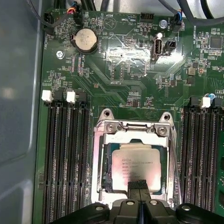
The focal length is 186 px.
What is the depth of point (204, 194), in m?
0.17
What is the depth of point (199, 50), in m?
0.17
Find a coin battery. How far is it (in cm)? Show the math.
Location: (85, 39)
Endpoints: (78, 30), (93, 52)
Span in the image = √((93 - 78)² + (52 - 30)²) = 27 px
Actual span ≈ 2.3 cm
Distance = focal length × actual span / span in the image = 186 × 2.3 / 27 = 15.8 cm
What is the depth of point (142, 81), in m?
0.17
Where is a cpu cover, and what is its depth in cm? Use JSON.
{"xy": [102, 154], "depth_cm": 16.7}
